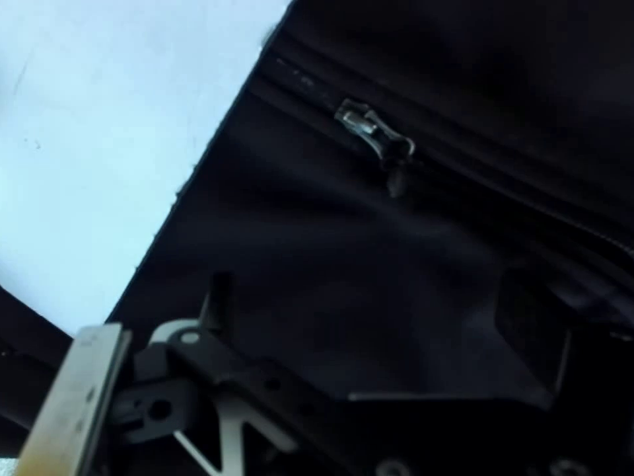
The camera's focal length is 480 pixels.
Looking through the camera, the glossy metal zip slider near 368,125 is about 6.4 in away.
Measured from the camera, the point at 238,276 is 7.6 in away.
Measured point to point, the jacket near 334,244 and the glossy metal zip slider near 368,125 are 1.8 in apart.
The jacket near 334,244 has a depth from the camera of 7.2 in.
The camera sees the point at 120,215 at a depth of 7.2 in.
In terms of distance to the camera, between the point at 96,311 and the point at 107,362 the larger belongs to the point at 96,311.
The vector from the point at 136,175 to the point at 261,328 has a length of 3.1 in.
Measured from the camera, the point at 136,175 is 6.9 in away.
